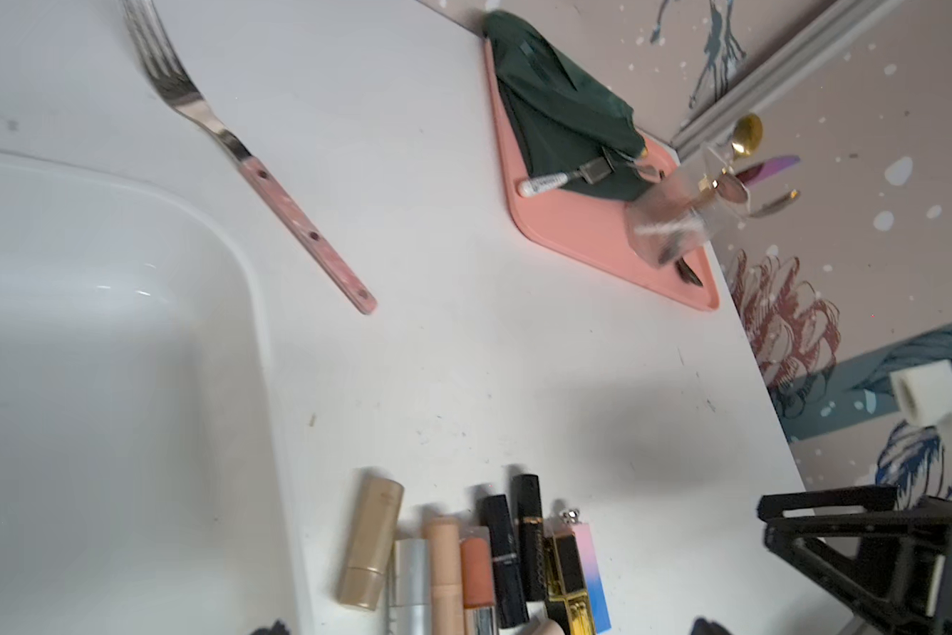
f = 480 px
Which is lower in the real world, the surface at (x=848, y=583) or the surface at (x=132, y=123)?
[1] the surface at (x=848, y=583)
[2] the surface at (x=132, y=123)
2
